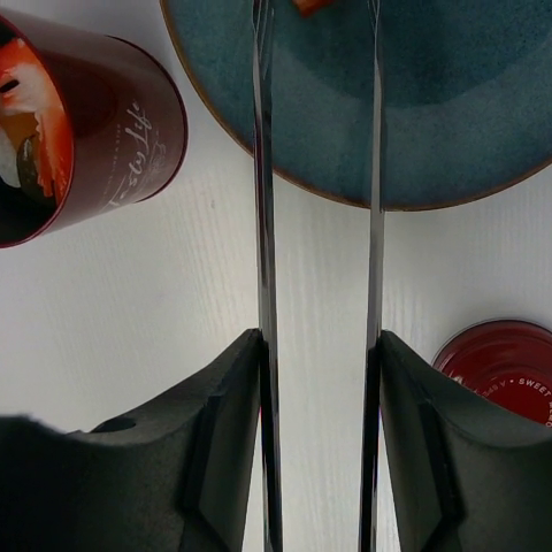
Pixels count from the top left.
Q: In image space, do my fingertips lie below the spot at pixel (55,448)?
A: no
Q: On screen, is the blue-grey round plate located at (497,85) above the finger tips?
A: yes
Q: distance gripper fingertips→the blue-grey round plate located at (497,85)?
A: 146 mm
